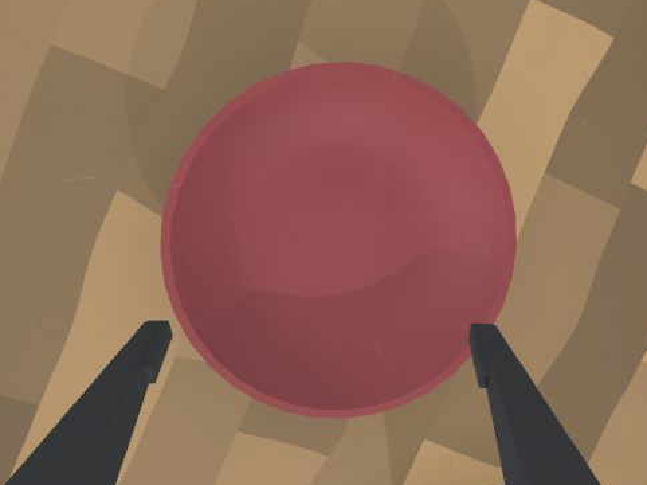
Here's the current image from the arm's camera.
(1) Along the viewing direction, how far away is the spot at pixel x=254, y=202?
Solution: roughly 19.1 cm
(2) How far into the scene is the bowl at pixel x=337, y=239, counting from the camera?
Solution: roughly 19.6 cm
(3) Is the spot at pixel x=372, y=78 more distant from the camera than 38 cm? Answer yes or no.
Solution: no
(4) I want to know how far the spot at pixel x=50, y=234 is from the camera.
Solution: roughly 18.9 cm
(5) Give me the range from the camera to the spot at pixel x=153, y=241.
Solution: roughly 19.3 cm
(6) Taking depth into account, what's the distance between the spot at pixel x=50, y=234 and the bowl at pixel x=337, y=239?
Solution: roughly 9.7 cm
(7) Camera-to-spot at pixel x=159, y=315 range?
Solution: roughly 19.7 cm
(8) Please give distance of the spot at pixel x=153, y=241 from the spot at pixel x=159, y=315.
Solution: roughly 2.6 cm
